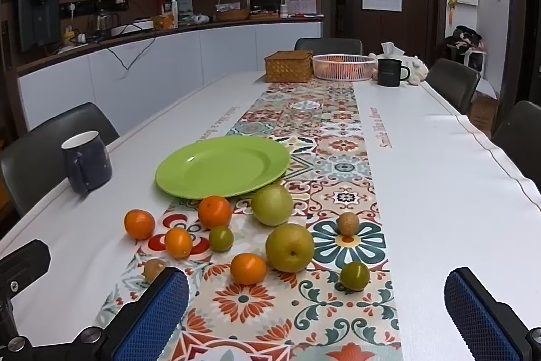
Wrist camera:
<question>If x were measured rightward from the left edge, which of the black mug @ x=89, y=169 and the image centre would have the higher x, the object or the centre?</question>
<answer>the centre</answer>
<question>Starting your eye at the apple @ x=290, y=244 in the image and moving it to the black mug, does your gaze move right or left?</question>
<answer>left</answer>
